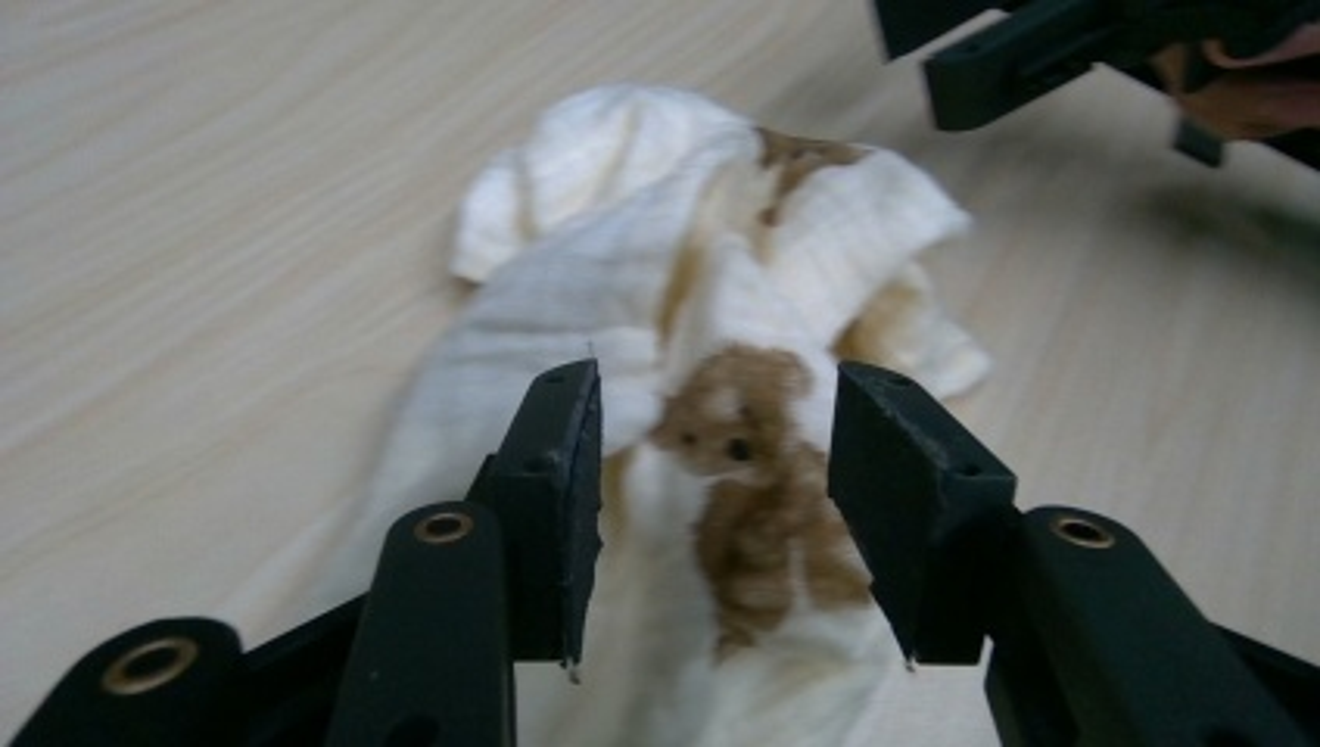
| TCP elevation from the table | 6 centimeters |
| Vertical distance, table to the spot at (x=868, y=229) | 4 centimeters |
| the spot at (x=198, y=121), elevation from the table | 0 centimeters |
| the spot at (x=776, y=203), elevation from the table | 4 centimeters |
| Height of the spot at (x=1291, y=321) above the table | 0 centimeters |
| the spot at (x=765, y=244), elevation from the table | 4 centimeters |
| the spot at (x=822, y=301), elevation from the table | 4 centimeters |
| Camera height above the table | 16 centimeters |
